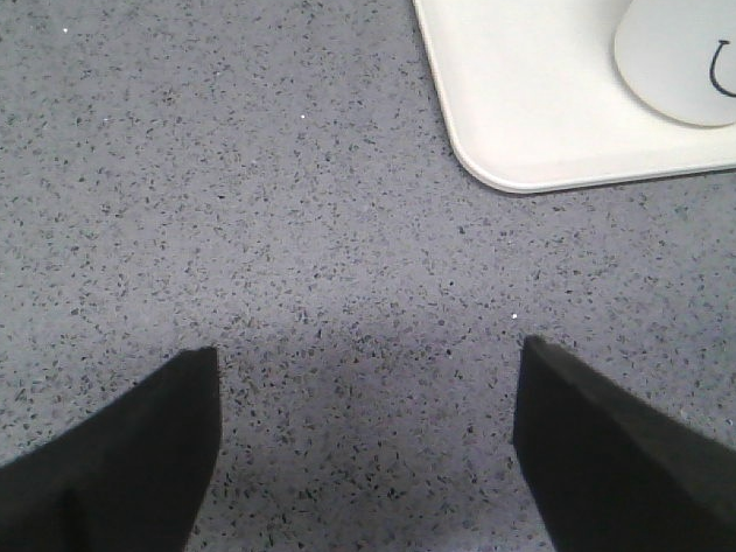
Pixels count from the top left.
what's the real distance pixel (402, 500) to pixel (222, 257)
Roughly 127mm in a straight line.

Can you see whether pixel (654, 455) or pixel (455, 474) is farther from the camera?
Looks like pixel (455, 474).

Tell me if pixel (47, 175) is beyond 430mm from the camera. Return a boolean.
False

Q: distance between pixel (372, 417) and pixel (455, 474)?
Looks like 39mm.

